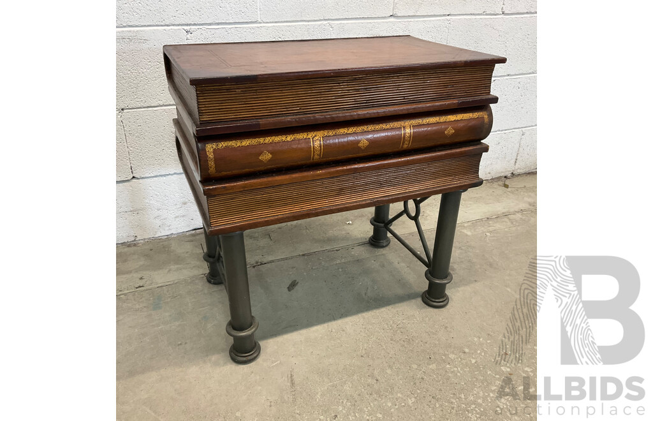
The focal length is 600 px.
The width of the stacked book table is 65 centimeters.
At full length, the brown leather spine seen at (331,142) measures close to 61 centimeters.
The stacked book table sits 121 centimeters from the camera.
